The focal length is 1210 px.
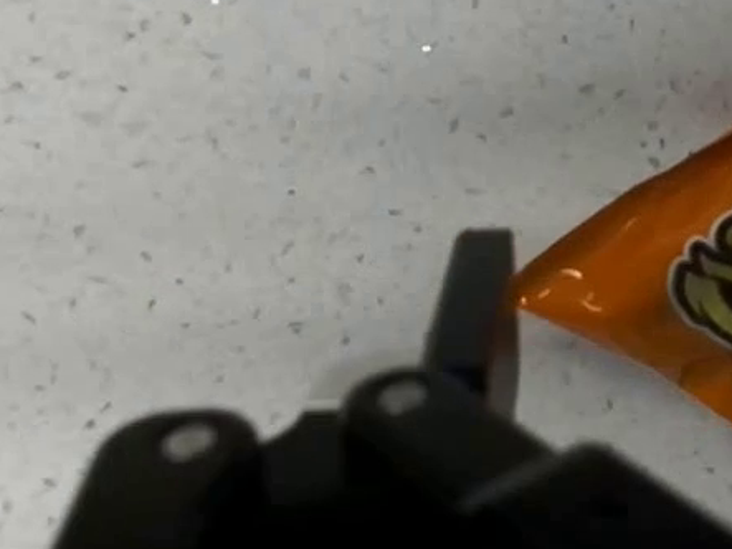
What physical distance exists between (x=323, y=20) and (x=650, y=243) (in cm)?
8.7

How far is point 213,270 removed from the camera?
29.6 centimetres

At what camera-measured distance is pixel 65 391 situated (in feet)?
1.035

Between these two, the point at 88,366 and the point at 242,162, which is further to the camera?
the point at 88,366

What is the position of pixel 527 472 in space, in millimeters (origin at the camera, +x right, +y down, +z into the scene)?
(13, 16, 100)

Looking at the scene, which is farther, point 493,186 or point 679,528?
point 493,186

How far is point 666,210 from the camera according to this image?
23.8 centimetres

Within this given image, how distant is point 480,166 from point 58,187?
3.77 inches

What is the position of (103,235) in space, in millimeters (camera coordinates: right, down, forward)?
(-59, -10, 297)

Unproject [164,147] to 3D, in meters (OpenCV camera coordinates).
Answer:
(-0.044, -0.029, 0.285)

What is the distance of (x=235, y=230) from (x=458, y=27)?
0.071 meters

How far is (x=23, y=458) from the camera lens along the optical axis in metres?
0.325

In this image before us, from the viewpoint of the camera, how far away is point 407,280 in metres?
0.290

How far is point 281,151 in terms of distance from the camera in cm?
28.1

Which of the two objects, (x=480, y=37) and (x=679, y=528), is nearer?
(x=679, y=528)

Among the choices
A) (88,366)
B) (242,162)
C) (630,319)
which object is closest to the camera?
(630,319)

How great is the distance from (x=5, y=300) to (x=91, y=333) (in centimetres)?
2.1

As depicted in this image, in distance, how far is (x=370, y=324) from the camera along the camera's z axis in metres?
0.296

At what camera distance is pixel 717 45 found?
25.4 centimetres

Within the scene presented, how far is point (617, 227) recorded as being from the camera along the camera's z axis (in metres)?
0.247

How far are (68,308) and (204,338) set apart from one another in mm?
32

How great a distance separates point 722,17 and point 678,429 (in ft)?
0.339

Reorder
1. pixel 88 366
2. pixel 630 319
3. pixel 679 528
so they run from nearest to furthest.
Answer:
pixel 679 528 < pixel 630 319 < pixel 88 366
